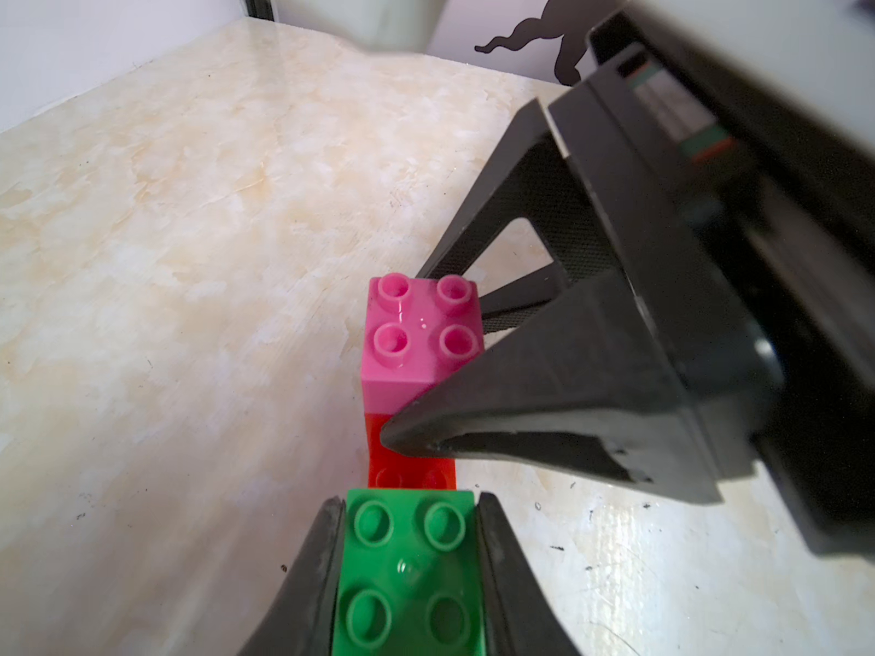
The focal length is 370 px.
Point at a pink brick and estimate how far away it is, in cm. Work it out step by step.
Location: (423, 329)
Endpoints: (420, 395), (424, 279)
Apparent size = sqrt((424 - 420)^2 + (395 - 279)^2) = 116 px
True size: about 3.1 cm
Distance = focal length * true size / apparent size = 370 * 3.1 / 116 = 9.9 cm
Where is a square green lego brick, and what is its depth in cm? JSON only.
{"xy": [409, 584], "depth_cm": 7.4}
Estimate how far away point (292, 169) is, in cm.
33.4
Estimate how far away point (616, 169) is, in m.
0.066
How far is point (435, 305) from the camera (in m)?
0.101
